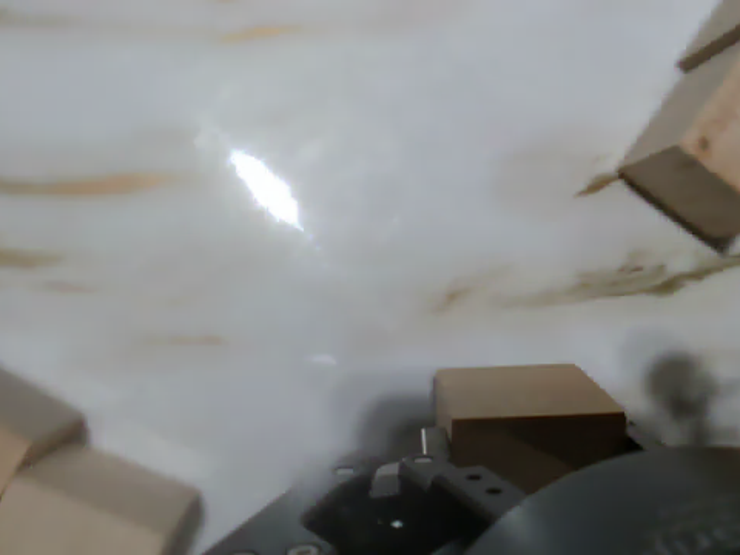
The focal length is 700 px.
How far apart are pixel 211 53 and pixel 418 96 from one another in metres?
0.079

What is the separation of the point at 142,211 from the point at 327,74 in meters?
0.087

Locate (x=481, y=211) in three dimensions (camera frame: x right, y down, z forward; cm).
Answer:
(4.4, -2.6, 27.2)

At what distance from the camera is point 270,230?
267 millimetres

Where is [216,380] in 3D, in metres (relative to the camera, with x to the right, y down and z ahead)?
(-0.057, 0.038, 0.265)

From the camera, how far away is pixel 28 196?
262 millimetres

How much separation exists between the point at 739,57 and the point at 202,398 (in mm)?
224

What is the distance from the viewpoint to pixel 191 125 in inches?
10.48

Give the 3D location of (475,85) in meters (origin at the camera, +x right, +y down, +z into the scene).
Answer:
(0.042, -0.076, 0.273)

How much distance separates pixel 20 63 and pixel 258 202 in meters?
0.098

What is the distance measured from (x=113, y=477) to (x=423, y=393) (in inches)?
4.42

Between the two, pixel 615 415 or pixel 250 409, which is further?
pixel 250 409

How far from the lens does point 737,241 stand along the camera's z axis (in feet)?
0.911

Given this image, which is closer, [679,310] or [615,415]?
[615,415]

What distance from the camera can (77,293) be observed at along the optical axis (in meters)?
0.263

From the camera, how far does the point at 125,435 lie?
263mm

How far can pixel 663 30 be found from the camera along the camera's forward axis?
27.9cm

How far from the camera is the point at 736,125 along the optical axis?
22.8cm

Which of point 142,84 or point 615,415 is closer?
point 615,415

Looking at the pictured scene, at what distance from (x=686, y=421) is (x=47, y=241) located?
25.5 cm

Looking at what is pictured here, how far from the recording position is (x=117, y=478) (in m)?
0.240
